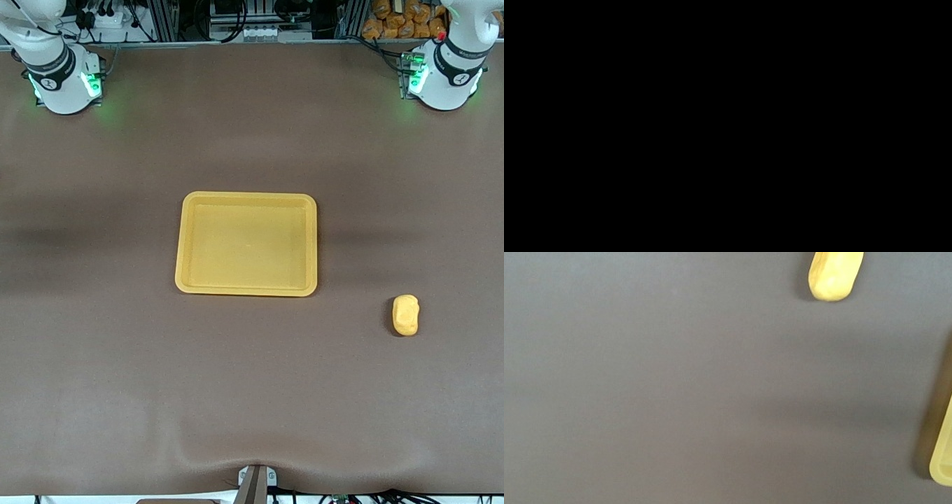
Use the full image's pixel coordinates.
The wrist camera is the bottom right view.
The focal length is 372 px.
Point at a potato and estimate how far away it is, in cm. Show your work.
Pixel: (834, 263)
Endpoints: (813, 256), (858, 271)
Size in pixels = sqrt((858 - 813)^2 + (271 - 256)^2) = 47 px
Actual size ≈ 6.2 cm
Distance = focal length * actual size / size in pixels = 372 * 6.2 / 47 = 49.1 cm
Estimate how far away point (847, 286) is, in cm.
46.8
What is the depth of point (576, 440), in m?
0.609
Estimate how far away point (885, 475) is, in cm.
60.2
